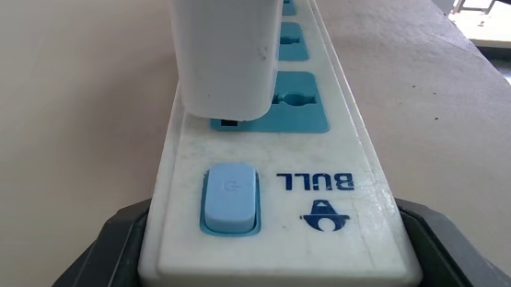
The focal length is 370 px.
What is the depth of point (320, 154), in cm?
9.4
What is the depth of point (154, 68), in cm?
18.4
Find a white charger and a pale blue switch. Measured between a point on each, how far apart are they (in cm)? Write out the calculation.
White charger: at (223, 35), depth ≈ 7.5 cm
Pale blue switch: at (230, 200), depth ≈ 7.9 cm
Difference in the image plane ≈ 3.4 cm
Depth difference = 7.9 - 7.5 = 0.4 cm
Straight-line distance = √(difference in the image plane² + depth difference²) = √(3.4² + 0.4²) = 3.4 cm
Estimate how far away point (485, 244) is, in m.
0.116
